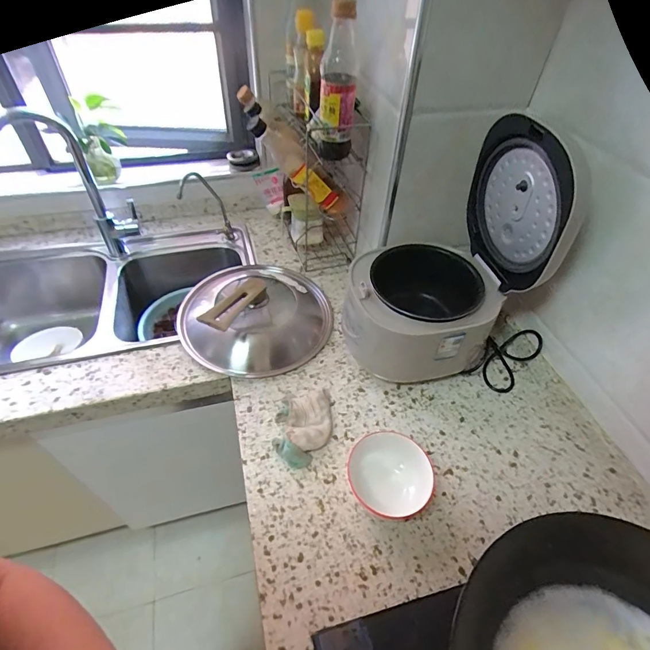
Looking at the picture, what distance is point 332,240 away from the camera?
1.011 m

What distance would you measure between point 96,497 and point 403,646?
0.929 m

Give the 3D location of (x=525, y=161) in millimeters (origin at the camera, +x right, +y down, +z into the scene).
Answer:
(304, -248, 589)

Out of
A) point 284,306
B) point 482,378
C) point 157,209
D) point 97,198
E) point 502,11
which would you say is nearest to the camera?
point 502,11

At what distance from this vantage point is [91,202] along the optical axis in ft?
3.178

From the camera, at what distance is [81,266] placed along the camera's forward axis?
100.4 cm

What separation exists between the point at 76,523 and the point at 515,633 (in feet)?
3.724

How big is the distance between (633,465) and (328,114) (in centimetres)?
77.7

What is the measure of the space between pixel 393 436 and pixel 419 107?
0.552 m

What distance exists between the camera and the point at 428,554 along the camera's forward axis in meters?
0.558

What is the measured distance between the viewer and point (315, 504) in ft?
1.961

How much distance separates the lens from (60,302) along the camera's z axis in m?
1.175

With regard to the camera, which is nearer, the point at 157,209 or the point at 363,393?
the point at 363,393

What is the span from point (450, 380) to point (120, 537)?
1.144m

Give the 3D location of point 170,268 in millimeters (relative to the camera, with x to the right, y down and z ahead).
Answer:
(-416, -152, 1044)

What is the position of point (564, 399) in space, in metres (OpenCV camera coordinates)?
(0.439, 0.137, 0.713)

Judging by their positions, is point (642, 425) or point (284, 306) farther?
point (284, 306)

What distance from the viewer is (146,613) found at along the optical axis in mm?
1111

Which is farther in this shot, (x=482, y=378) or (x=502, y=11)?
(x=482, y=378)

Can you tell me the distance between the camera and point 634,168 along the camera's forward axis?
528 millimetres

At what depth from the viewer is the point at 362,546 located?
1.841 feet

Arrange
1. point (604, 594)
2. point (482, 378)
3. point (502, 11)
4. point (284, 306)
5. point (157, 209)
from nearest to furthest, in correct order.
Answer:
point (604, 594) → point (502, 11) → point (482, 378) → point (284, 306) → point (157, 209)

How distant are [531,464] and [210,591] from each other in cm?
102.5
